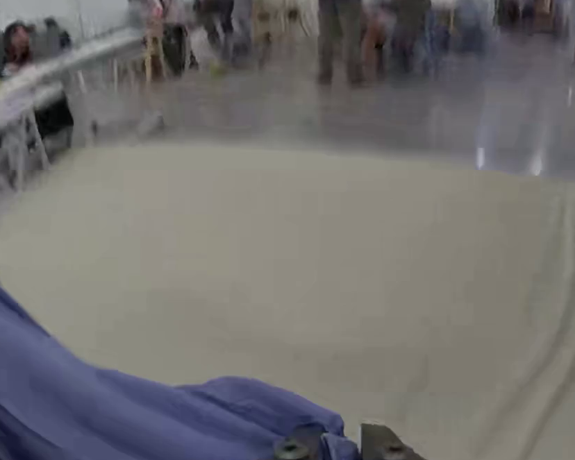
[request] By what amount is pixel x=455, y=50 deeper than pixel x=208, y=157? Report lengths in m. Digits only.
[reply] 3.87
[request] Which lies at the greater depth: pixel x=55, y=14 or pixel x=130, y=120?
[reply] pixel x=55, y=14
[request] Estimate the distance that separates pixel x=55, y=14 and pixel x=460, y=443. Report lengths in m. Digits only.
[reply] 9.85
